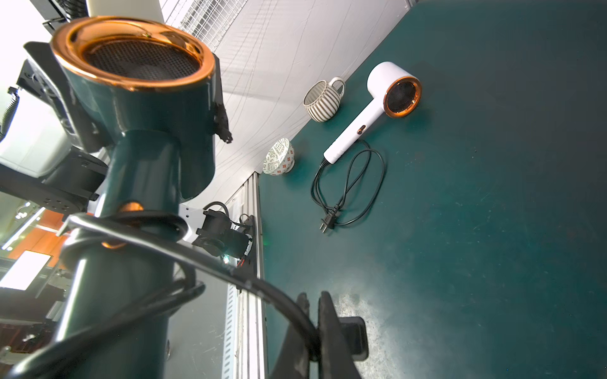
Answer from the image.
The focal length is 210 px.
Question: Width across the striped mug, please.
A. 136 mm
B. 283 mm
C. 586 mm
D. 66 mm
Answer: A. 136 mm

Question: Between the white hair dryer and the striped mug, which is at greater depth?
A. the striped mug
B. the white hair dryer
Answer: A. the striped mug

